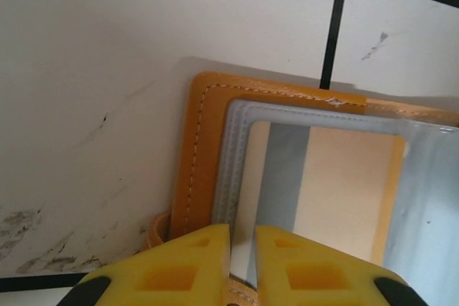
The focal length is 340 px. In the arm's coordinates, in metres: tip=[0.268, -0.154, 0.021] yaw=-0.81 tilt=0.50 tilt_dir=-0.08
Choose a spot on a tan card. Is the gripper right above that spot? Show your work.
Tan card: pixel (347, 193)
Where the gripper would land: (236, 233)
Error right in the picture: about 0.038 m
Error up in the picture: about 0.007 m
Picture right, in the arm's axes = (cos(yaw), sin(yaw)) = (cos(-0.81), sin(-0.81)) = (0.689, -0.724)
Picture up, in the arm's axes = (-sin(yaw), cos(yaw)) = (0.724, 0.689)
Move = error right * picture right + error up * picture up = 0.038 * (0.689, -0.724) + 0.007 * (0.724, 0.689) = (0.031, -0.023) m
Target = tip + move = (0.268, -0.154) + (0.031, -0.023) = (0.299, -0.177) m
Distance to move = sqrt(0.031^2 + (-0.023)^2) = 0.039 m
Lined up (within 0.02 m)? 0.039 >= 0.02, so no
